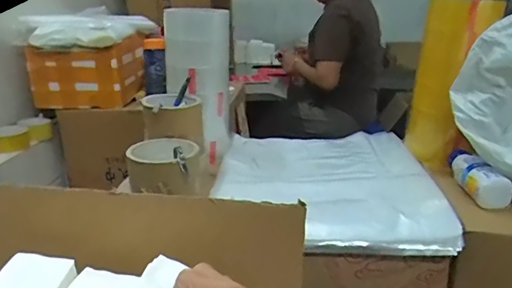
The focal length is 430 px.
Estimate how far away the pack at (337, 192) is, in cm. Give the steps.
Opposite edges: (210, 196), (446, 197)
True size ≈ 40.2 cm
Size in pixels = √((446 - 210)² + (197 - 196)²) = 236 px
Distance from the camera = focal length × true size / size in pixels = 430 × 40.2 / 236 = 73.2 cm
